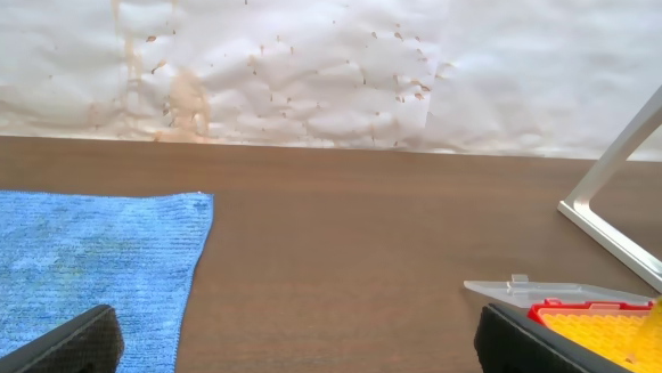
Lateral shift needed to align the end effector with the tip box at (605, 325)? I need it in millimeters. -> Right: 222 millimeters
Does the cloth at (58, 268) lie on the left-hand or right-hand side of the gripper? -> Left
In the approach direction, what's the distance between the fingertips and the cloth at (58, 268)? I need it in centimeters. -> 18.5 centimeters
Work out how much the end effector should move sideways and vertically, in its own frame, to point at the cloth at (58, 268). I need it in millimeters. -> Left: 226 millimeters / down: 141 millimeters
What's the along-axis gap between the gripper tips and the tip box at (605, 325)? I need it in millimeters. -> 140 millimeters
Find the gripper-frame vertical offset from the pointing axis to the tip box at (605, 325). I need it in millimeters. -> Down: 133 millimeters
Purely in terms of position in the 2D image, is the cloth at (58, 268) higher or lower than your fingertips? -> Higher
